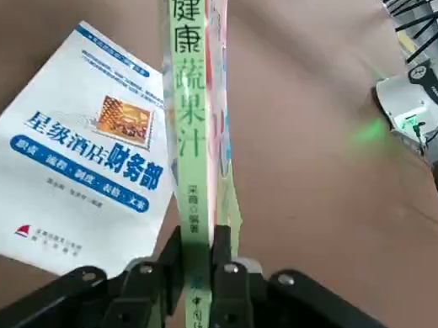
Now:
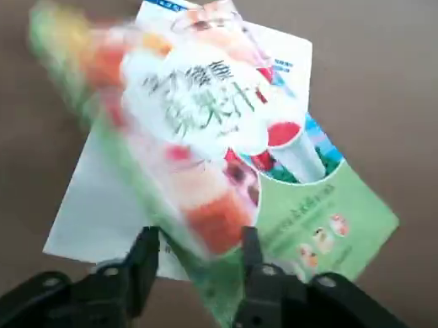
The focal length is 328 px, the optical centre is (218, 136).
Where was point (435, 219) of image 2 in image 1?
[267, 260]
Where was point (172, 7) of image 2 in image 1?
[98, 42]
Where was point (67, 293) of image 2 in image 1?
on the gripper
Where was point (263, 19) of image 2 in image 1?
hidden
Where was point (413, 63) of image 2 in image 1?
[282, 138]
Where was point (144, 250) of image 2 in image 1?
on the gripper
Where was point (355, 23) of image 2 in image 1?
[247, 95]
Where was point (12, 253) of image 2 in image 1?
out of view
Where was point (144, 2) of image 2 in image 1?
[75, 32]
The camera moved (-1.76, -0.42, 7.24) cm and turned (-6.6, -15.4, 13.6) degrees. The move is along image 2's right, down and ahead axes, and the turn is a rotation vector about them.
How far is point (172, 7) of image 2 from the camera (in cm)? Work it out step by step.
Same point in image 1: (98, 42)
Lens distortion: small
With the camera's turn undone = (98, 42) rotated by (6.6, 15.4, -13.6) degrees = (166, 28)
Disparity in y = 28 − 7 = 21 px
Pixels from centre = 28 − 136 = -108 px
Depth = (focal length × move down − pixels from centre × move ahead) ÷ disparity = (328 × (-0.42) − (-108) × 7.24) ÷ 21 = (-137.76 − (-781.92)) ÷ 21 = 644.16 ÷ 21 = 30.7 cm
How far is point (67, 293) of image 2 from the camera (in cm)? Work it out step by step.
Same point in image 1: it moves with the camera, so can't triangulate
Depth ≈ 10.3 cm
